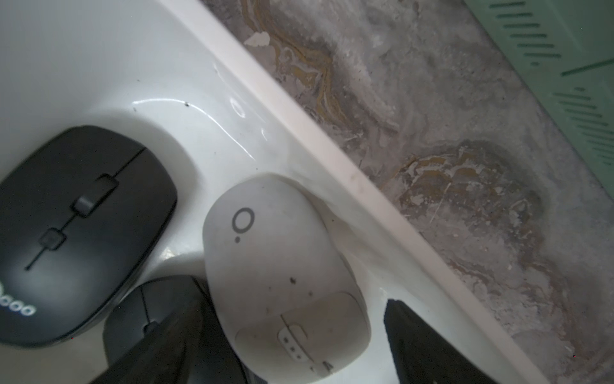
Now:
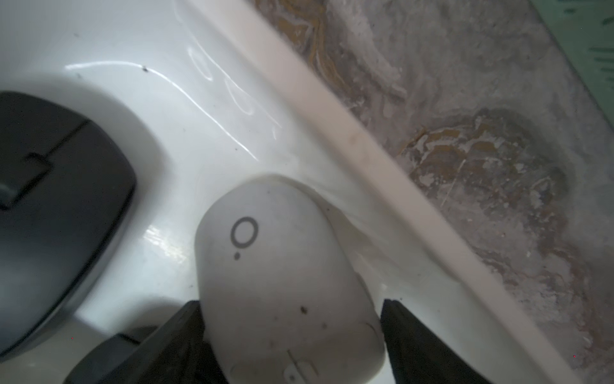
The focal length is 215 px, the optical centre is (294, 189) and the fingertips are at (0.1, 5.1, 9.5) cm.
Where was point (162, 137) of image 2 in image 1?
[197, 159]
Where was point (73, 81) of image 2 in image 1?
[130, 114]
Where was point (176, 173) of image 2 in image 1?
[206, 188]
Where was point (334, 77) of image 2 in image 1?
[338, 114]
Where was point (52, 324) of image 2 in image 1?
[103, 313]
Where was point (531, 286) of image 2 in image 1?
[513, 296]
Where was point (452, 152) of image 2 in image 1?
[439, 176]
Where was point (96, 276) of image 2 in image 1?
[139, 272]
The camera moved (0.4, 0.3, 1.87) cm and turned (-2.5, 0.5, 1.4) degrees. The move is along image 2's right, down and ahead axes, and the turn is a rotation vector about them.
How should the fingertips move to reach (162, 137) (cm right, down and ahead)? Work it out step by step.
Same point in image 1: (197, 159)
Lens distortion: small
Without the rotation = (197, 159) rotated by (2.5, -0.5, -1.4) degrees = (193, 152)
Disparity in x = 193 − 162 = 31 px
Pixels from centre = 193 − 294 = -101 px
Depth = (focal length × move right − pixels from centre × move ahead) / disparity = (215 × 0.4 − (-101) × 1.87) / 31 = (86 − (-188.87)) / 31 = 274.87 / 31 = 8.9 cm
Right of the camera ≈ -5.4 cm
Down from the camera ≈ -2.0 cm
From the fingertips = (right, down, depth) − fingertips = (-5.4, -2.0, 8.9) − (0.1, 5.1, 9.5) = (-5.5, -7.1, -0.6) cm
Between the fingers? no
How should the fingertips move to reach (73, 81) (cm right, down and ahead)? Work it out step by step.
Same point in image 1: (130, 114)
Lens distortion: small
Without the rotation = (130, 114) rotated by (2.5, -0.5, -1.4) degrees = (122, 107)
Disparity in x = 122 − 73 = 49 px
Pixels from centre = 122 − 294 = -172 px
Depth = (focal length × move right − pixels from centre × move ahead) / disparity = (215 × 0.4 − (-172) × 1.87) / 49 = (86 − (-321.64)) / 49 = 407.64 / 49 = 8.3 cm
Right of the camera ≈ -8.6 cm
Down from the camera ≈ -3.9 cm
From the fingertips = (right, down, depth) − fingertips = (-8.6, -3.9, 8.3) − (0.1, 5.1, 9.5) = (-8.7, -9.0, -1.2) cm
Between the fingers? no
